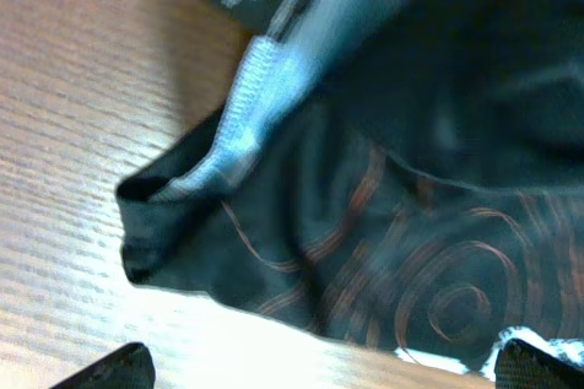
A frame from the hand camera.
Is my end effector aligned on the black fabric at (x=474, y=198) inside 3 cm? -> No
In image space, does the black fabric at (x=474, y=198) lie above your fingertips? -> Yes
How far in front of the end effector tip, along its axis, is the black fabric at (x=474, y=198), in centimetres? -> 7.2 cm
